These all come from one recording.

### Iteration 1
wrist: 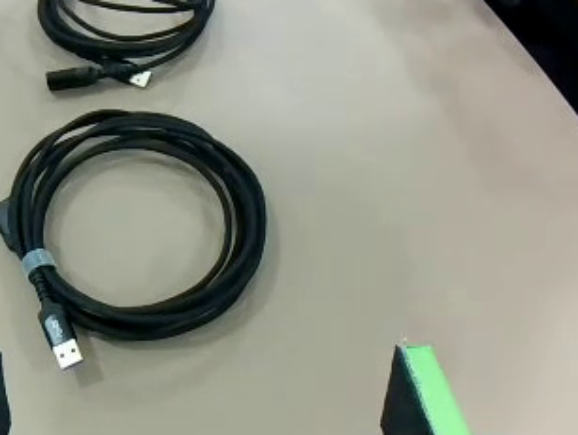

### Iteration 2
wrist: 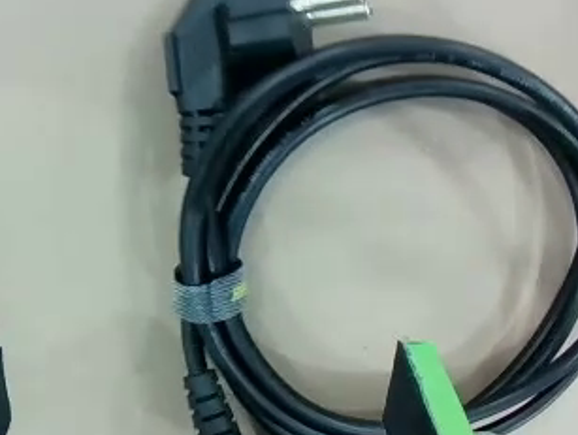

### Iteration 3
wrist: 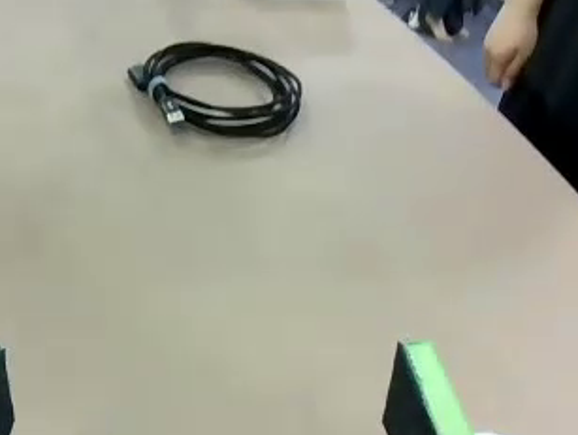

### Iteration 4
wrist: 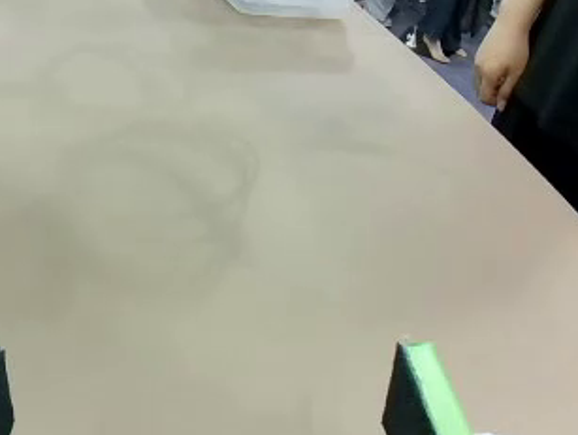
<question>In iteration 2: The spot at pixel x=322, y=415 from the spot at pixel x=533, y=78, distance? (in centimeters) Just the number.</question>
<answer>12.4</answer>
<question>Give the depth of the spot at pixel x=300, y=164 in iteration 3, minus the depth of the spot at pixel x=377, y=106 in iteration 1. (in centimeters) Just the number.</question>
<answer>8.7</answer>
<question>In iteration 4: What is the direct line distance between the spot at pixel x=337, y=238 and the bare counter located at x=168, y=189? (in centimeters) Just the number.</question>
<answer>13.7</answer>
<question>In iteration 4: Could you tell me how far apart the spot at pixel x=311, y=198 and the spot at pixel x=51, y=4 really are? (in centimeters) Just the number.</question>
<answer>44.2</answer>
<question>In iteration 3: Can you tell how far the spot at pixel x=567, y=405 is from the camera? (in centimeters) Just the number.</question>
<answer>43.0</answer>
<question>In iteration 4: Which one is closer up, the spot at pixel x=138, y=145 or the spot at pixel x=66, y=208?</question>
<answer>spot at pixel x=66, y=208</answer>
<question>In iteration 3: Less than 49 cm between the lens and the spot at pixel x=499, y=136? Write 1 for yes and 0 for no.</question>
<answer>0</answer>
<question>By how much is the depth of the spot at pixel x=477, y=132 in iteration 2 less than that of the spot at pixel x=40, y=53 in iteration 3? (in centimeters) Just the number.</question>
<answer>40.7</answer>
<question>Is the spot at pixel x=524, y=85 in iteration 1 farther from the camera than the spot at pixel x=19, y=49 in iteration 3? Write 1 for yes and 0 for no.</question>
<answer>0</answer>
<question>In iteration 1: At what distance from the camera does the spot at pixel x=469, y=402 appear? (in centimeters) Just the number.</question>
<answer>37.0</answer>
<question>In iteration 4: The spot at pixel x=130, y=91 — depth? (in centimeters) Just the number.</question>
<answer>63.3</answer>
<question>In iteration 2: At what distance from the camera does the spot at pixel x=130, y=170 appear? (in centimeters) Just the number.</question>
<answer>20.0</answer>
